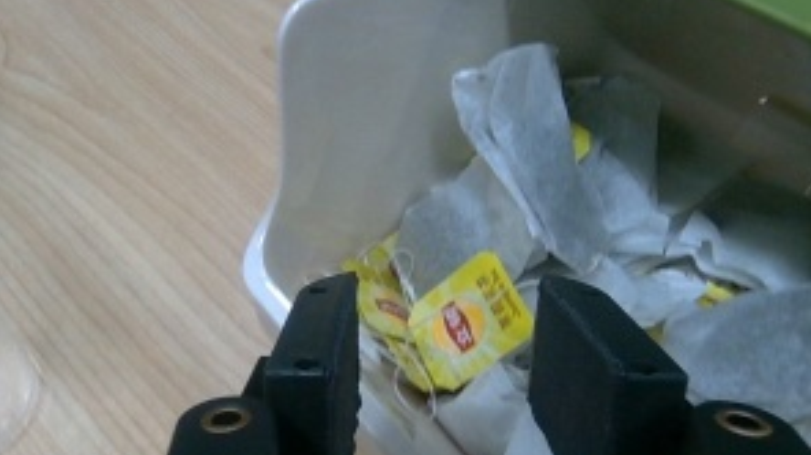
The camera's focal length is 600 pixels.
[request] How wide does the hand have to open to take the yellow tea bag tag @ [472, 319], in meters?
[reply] About 0.030 meters.
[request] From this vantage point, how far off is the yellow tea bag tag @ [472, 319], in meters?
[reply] About 0.156 meters.
